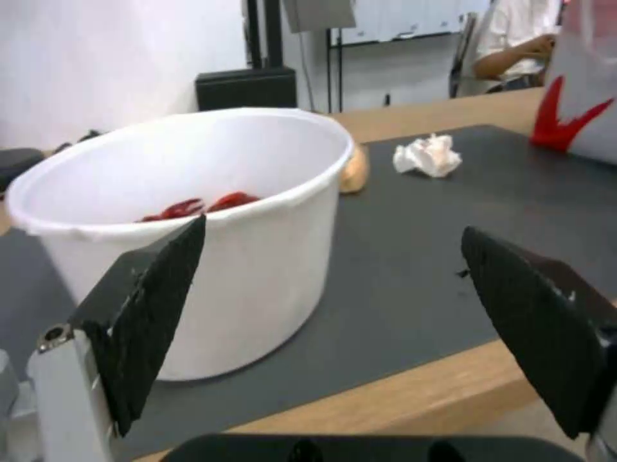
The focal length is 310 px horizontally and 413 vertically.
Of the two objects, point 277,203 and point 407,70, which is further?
point 407,70

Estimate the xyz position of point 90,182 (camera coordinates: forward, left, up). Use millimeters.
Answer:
(246, 173, 30)

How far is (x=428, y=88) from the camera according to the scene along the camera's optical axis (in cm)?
331.4

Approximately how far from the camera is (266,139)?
31.8 cm

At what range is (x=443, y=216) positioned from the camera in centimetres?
33.8

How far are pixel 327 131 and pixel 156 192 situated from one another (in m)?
0.172

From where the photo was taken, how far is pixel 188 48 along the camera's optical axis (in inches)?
27.14

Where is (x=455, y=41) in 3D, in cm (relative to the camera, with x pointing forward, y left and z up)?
(319.9, -152.5, 148.5)

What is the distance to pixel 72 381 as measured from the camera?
2.45 inches

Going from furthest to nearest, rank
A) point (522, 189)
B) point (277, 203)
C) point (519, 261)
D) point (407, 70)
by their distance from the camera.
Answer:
point (407, 70)
point (522, 189)
point (277, 203)
point (519, 261)

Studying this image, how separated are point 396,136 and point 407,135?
0.022m

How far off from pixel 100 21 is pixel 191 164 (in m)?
0.521

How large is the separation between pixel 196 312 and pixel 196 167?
18.6 centimetres

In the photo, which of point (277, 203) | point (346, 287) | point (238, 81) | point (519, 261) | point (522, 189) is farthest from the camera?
point (238, 81)

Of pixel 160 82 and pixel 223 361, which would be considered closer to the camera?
pixel 223 361

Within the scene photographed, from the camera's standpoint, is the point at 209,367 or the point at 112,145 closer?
the point at 209,367

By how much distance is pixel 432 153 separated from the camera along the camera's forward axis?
41.3 cm

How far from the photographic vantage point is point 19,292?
0.887 ft

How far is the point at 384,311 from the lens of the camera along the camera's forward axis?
0.768 feet

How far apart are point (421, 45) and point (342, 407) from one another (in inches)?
138.11

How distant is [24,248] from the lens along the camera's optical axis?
0.331m

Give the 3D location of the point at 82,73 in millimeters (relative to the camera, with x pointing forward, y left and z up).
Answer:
(657, 479, 254)

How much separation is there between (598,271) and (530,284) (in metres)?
0.244
